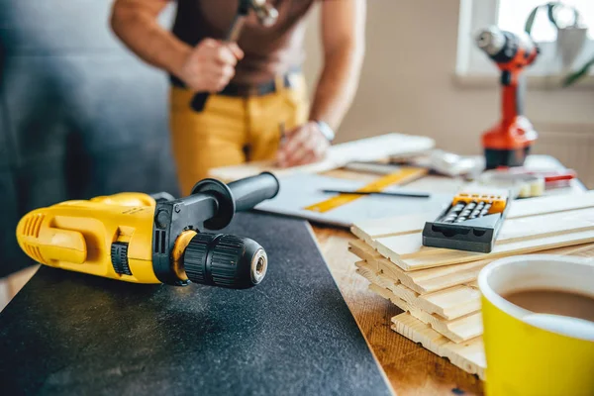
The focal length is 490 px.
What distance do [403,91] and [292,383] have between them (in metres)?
1.68

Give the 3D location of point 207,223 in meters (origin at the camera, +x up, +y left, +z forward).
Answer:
(-0.03, 0.10, 0.57)

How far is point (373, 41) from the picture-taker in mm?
1889

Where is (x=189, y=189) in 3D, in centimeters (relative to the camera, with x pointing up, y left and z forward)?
(2, 27, 126)

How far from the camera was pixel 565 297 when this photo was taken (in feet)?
1.07

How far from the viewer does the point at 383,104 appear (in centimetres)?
194

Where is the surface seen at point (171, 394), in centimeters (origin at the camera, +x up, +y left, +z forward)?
(-14, 9, 34)

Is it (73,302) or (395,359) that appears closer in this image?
(395,359)

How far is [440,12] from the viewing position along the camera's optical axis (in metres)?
1.75

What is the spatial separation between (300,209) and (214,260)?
0.33m

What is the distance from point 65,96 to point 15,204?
36 cm

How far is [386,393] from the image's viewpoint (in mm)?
341

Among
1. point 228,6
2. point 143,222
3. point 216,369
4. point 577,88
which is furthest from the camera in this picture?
point 577,88

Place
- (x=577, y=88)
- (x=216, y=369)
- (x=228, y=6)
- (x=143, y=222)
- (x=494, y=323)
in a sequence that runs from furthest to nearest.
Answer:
1. (x=577, y=88)
2. (x=228, y=6)
3. (x=143, y=222)
4. (x=216, y=369)
5. (x=494, y=323)

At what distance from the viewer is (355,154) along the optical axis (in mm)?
1121

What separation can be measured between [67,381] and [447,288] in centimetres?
30

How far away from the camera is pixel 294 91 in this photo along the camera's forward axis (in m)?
1.36

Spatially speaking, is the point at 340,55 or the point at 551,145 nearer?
the point at 340,55

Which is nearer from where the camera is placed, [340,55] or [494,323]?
[494,323]

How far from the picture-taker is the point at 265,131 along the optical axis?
1.30m

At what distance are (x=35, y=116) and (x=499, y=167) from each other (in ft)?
4.10

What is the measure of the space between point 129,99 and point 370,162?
1.03 metres

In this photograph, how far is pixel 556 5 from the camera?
1.31m
